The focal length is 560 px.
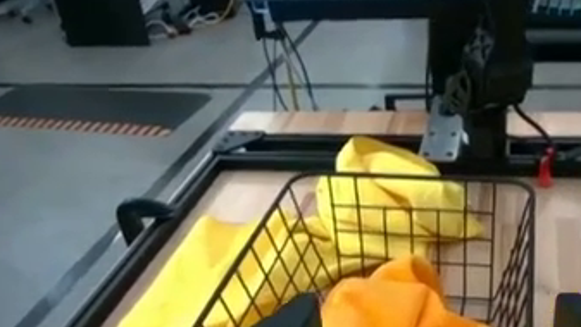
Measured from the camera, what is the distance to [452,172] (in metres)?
0.692

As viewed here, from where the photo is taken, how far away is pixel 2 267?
87.75 inches

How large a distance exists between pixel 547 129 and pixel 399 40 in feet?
9.640

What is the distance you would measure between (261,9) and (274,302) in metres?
0.706

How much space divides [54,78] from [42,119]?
24.41 inches

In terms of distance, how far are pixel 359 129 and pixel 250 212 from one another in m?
0.224

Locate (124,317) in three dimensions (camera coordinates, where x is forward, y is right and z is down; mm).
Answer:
(578, -162, 154)

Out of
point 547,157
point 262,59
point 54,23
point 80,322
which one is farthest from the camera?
point 54,23

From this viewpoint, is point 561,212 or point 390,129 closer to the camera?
point 561,212

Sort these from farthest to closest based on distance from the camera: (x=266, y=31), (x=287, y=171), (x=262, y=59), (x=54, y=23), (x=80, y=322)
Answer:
1. (x=54, y=23)
2. (x=262, y=59)
3. (x=266, y=31)
4. (x=287, y=171)
5. (x=80, y=322)

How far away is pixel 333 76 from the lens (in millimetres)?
3241

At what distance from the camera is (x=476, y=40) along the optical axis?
615 mm

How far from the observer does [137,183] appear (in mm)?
2582

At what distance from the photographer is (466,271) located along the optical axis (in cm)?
53.9

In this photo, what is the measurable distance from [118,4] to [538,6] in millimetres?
3662

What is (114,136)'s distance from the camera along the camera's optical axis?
3039mm

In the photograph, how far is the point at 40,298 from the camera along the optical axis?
202.2cm

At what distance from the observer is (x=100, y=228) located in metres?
2.334

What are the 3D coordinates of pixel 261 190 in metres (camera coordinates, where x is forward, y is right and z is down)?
(0.748, -0.036, 0.036)

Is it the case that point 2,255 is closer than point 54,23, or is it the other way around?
point 2,255

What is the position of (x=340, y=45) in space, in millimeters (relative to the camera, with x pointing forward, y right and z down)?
(3626, 328, -743)

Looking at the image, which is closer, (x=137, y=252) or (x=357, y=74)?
(x=137, y=252)

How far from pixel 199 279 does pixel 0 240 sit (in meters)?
2.080
